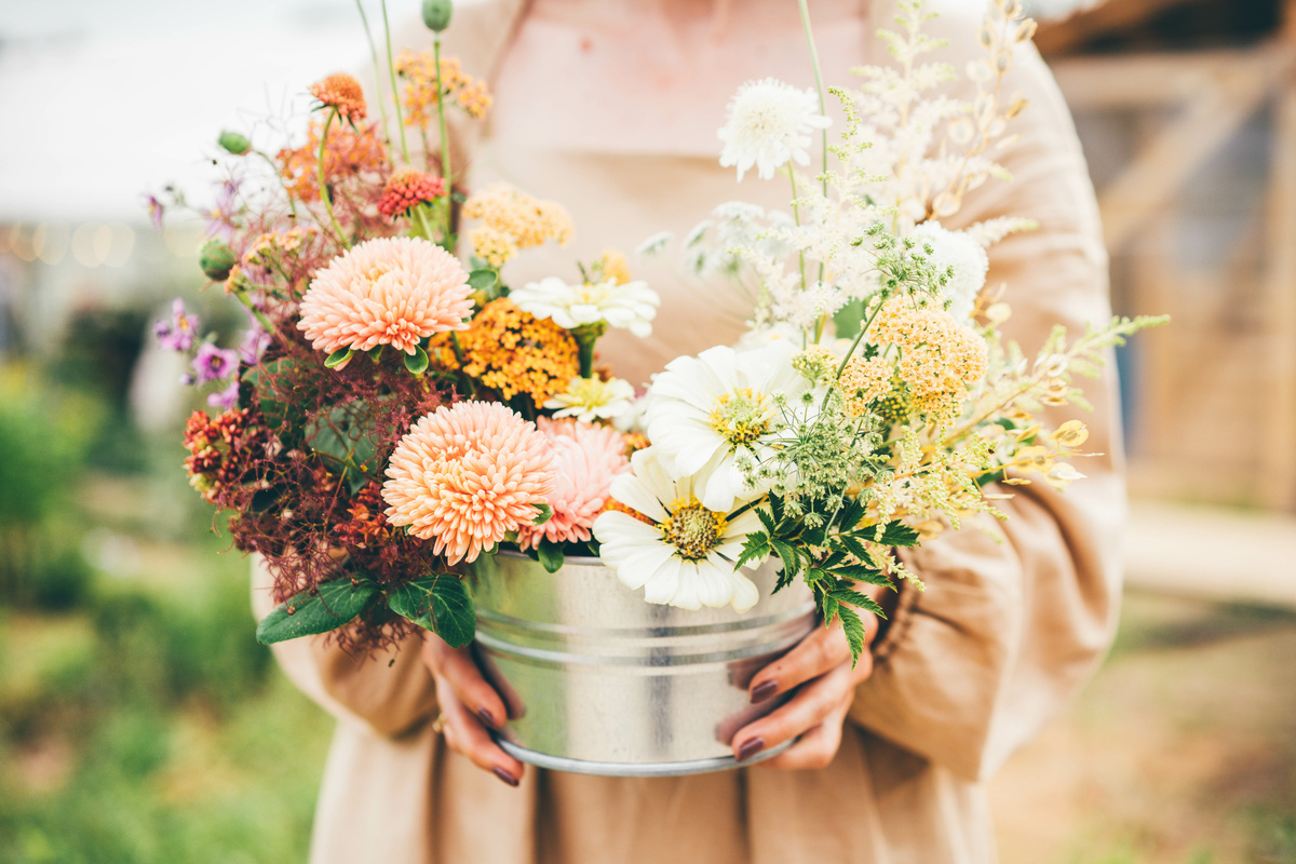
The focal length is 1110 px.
the white daisy flower @ (721,415) grip opening	8.8 cm
width (the flower stem @ (442,123))	0.3 cm
longest side of the peach chrysanthemum @ (385,297)	8.9 cm
Euclidean distance the flower stem @ (442,123) to the metal bucket @ (624,666)	34.8 cm
sensor-to-white daisy flower @ (721,415) distance	57.5 cm
the flower stem @ (442,123)/the peach chrysanthemum @ (385,297) farther from lens	the flower stem
